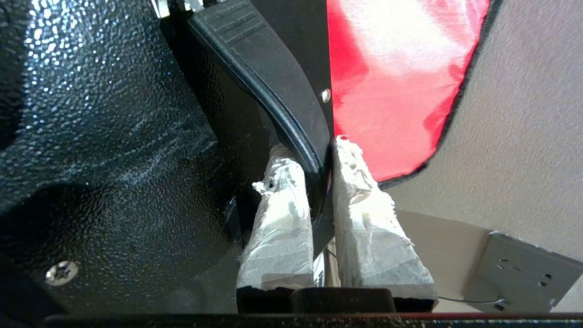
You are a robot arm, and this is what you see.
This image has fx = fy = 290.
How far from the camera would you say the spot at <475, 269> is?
41.7cm
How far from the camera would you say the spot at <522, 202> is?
32.1cm
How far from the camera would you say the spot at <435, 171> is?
36.6cm
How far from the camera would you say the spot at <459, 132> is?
32.2cm
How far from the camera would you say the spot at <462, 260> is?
42.1cm
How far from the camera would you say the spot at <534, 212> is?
31.9cm
